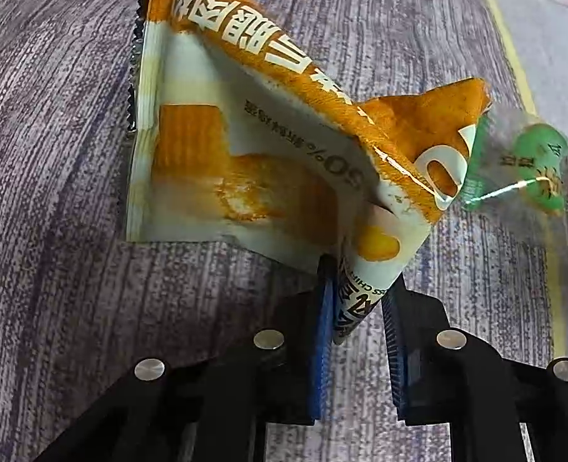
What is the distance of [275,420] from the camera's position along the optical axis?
0.074 m

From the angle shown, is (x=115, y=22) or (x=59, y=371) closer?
(x=59, y=371)

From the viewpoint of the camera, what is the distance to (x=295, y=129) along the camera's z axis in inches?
3.62

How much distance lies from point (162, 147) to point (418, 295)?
8.6 cm

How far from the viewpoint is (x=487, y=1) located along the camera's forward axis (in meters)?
0.261

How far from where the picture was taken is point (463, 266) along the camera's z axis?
0.167 m

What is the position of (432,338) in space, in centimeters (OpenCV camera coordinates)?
(3.1, 2.5, 7.8)

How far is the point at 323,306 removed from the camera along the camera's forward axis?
9.7cm

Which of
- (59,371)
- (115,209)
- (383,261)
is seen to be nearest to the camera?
(383,261)

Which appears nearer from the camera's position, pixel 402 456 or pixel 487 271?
pixel 402 456

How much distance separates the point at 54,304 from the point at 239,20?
0.125 m

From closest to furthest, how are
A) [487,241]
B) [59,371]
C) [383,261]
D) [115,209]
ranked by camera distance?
[383,261] → [59,371] → [115,209] → [487,241]

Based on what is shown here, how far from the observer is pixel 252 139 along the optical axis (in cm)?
10.5

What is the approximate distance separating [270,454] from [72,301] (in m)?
0.093

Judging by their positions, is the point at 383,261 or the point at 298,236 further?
the point at 298,236

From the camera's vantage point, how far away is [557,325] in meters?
0.164

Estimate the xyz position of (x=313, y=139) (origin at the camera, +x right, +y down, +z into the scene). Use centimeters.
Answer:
(0.7, -2.2, 9.0)

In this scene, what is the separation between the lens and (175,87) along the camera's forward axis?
0.322 feet

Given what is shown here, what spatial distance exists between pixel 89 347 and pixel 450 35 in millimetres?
287

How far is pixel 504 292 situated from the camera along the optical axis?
0.545ft

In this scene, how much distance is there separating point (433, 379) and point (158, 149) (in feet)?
0.323

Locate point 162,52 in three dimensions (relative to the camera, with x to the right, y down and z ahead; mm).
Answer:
(-35, -46, 93)

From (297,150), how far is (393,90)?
126 millimetres
